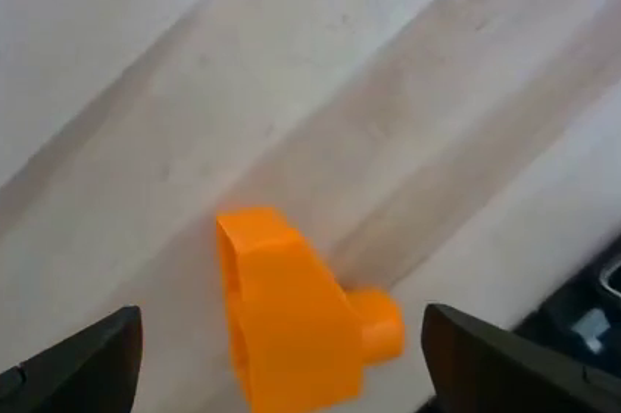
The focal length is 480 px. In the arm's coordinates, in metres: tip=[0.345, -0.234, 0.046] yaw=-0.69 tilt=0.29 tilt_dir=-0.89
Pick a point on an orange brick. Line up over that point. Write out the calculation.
Orange brick: at (292, 332)
Spot straight below the gripper: (254, 275)
Error right in the image ≈ 0.012 m
Error up in the image ≈ -0.020 m
Image right, in the arm's axes = (cos(yaw), sin(yaw)) = (cos(-0.69), sin(-0.69)) = (0.771, -0.637)
Image up, in the arm's axes = (-sin(yaw), cos(yaw)) = (0.637, 0.771)
Move = error right × image right + error up × image up = 0.012 × (0.771, -0.637) + (-0.020) × (0.637, 0.771) = (-0.003, -0.023) m
Goal = tip + move = (0.345, -0.234) + (-0.003, -0.023) = (0.342, -0.257) m
Distance to move = √((-0.003)² + (-0.023)²) = 0.023 m
Lined up to begin with (within 0.02 m)? 0.023 ≥ 0.02, so no
